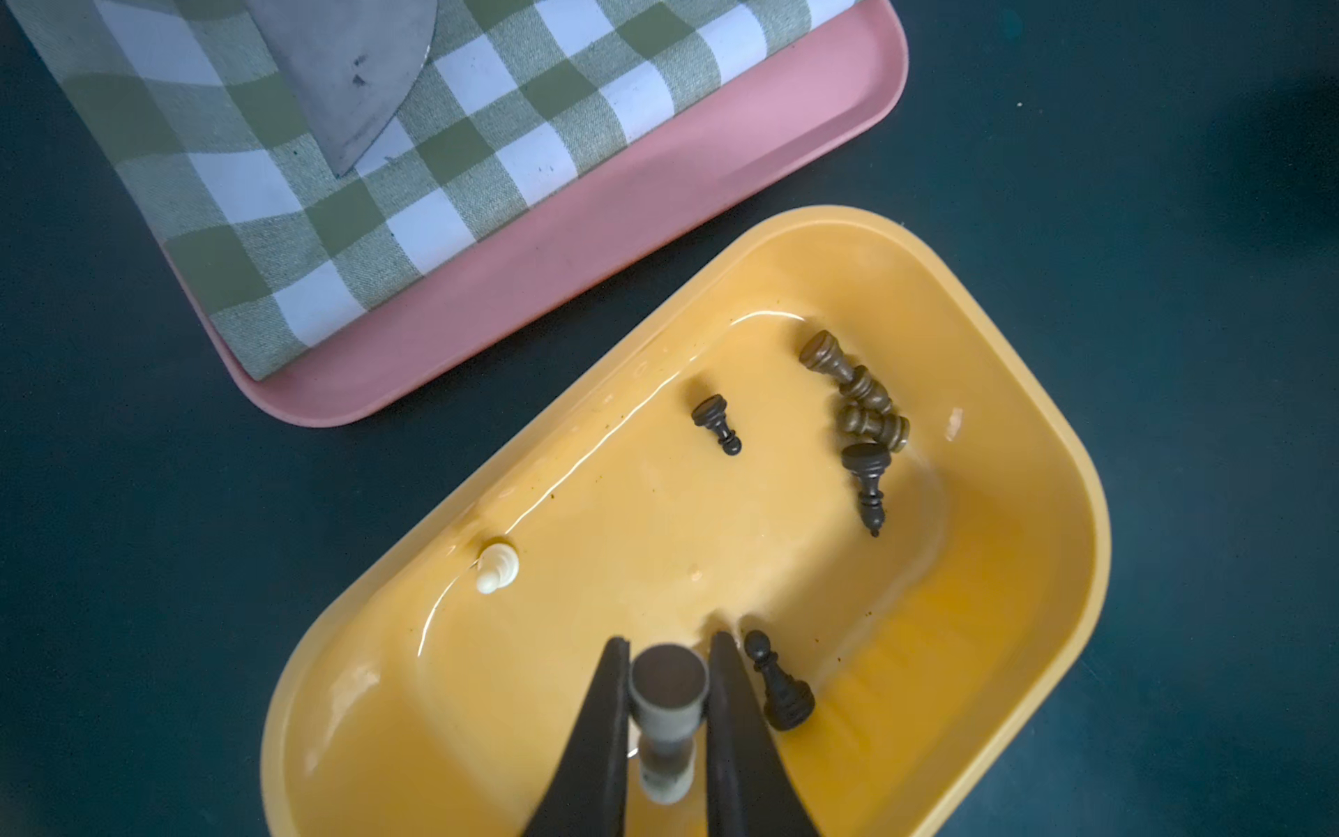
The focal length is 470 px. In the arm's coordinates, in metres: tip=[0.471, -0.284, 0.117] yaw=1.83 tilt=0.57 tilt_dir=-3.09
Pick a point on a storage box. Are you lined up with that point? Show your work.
Storage box: pixel (1029, 579)
Where the gripper would land: (664, 673)
Gap right in the picture ≈ 0.138 m
Gap up in the picture ≈ -0.001 m
Picture right, in the arm's axes = (cos(yaw), sin(yaw)) = (cos(1.83), sin(1.83)) = (-0.256, 0.967)
Picture up, in the arm's axes = (-sin(yaw), cos(yaw)) = (-0.967, -0.256)
Move = gap right × picture right + gap up × picture up = 0.138 × (-0.256, 0.967) + (-0.001) × (-0.967, -0.256) = (-0.034, 0.134) m
Goal = tip + move = (0.471, -0.284) + (-0.034, 0.134) = (0.437, -0.150) m
Length of the move = √((-0.034)² + 0.134²) = 0.138 m
Lined up (within 0.02 m)? 0.138 ≥ 0.02, so no
